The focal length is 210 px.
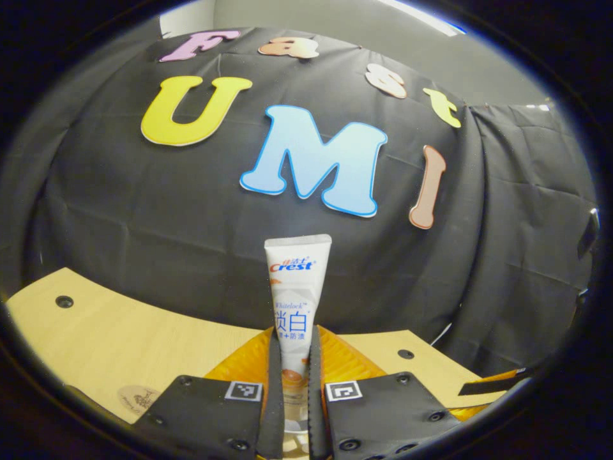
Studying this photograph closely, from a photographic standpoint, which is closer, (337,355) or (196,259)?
(337,355)

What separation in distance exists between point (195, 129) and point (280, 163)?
317mm

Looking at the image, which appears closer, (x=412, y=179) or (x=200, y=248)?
(x=200, y=248)

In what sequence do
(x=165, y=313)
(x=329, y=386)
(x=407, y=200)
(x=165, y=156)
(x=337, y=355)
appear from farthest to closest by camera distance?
(x=407, y=200) → (x=165, y=156) → (x=165, y=313) → (x=337, y=355) → (x=329, y=386)

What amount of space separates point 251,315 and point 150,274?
1.120 ft

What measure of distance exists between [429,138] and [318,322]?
951 mm

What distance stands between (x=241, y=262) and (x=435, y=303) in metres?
0.863

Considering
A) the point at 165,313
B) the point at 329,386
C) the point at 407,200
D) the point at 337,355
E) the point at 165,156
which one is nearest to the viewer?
the point at 329,386

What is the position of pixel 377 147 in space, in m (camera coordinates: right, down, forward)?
(0.246, -0.318, 0.623)

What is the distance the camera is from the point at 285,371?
3.78 inches

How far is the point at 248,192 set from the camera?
560 millimetres

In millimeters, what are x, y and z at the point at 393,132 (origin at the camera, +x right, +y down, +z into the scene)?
(341, -422, 653)

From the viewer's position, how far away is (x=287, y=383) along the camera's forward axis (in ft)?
0.296

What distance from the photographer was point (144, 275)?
45.7 centimetres

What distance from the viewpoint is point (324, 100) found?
596 mm

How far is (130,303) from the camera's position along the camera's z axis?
0.376m

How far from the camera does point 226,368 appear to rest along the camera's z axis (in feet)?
0.242

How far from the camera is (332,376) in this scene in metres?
0.071

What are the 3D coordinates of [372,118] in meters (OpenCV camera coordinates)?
(0.257, -0.474, 0.636)

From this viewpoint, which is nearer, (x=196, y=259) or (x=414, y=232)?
(x=196, y=259)

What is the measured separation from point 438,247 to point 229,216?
800mm

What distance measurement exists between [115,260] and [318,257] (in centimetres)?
68.4

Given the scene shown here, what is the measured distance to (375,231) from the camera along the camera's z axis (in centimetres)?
64.9
